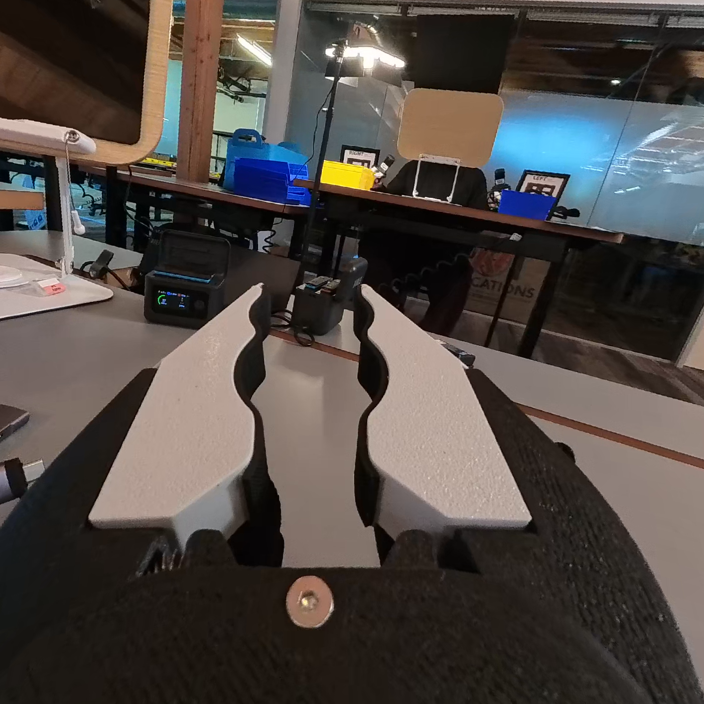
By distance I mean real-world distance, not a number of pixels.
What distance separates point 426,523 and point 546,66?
4.09 m

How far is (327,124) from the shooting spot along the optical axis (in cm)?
145.9

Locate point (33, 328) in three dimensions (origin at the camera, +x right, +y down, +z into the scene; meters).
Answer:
(-0.286, -0.022, 0.329)

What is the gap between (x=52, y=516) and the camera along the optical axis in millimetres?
61

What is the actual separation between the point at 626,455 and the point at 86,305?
0.52m

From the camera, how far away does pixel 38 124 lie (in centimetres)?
33.0

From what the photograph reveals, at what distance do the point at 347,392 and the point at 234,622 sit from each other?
0.30 m

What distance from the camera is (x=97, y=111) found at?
362mm

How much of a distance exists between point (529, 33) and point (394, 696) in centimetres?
418.8

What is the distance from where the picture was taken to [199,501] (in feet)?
0.21

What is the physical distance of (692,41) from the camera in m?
2.91

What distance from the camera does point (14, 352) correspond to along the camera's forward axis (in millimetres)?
289

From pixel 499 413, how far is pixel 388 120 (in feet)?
13.16

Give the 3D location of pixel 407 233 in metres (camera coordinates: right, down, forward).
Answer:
(0.226, -0.524, 1.737)

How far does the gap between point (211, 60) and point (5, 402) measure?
3055mm

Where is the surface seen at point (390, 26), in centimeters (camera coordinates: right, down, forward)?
(31.2, -285.8, 335.0)

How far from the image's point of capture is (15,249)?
52.8cm

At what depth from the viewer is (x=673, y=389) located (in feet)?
9.61
